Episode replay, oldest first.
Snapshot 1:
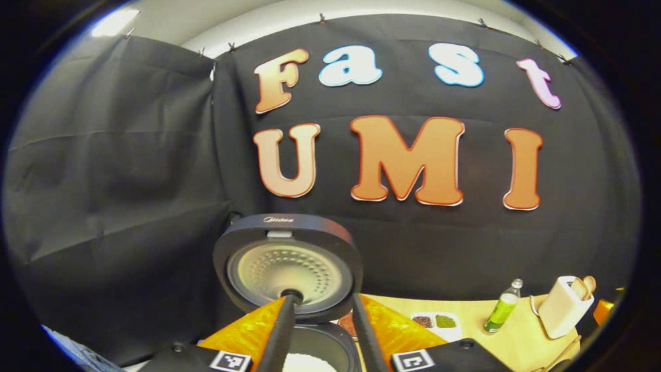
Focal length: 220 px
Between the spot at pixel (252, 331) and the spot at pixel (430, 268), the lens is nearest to the spot at pixel (252, 331).
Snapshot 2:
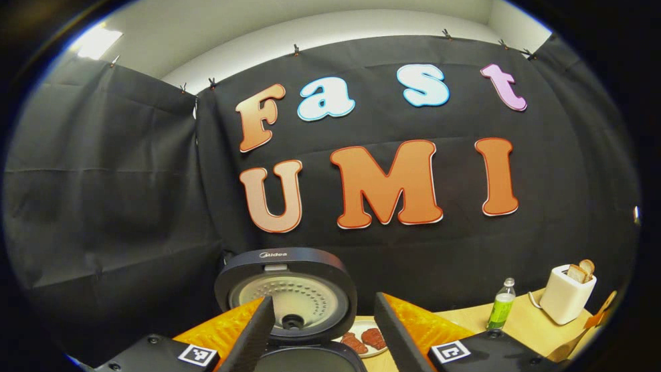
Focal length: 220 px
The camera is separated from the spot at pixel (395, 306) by 11.3 cm.
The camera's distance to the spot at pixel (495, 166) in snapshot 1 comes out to 51.8 cm.
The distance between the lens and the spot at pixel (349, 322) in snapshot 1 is 44.2 cm.
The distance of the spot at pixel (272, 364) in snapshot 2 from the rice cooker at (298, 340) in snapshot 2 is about 8.4 cm.
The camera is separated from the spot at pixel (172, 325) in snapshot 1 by 53.0 cm.
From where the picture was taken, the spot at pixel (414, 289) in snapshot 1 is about 60.7 cm away.
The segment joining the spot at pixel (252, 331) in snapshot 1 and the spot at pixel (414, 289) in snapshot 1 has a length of 68.6 cm.
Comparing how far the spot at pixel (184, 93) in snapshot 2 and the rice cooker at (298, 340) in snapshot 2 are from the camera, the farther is the spot at pixel (184, 93) in snapshot 2.
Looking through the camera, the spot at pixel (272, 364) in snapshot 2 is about 25.1 cm away.
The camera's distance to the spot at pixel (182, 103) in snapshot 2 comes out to 92.2 cm.
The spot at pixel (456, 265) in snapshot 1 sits 55.8 cm from the camera.
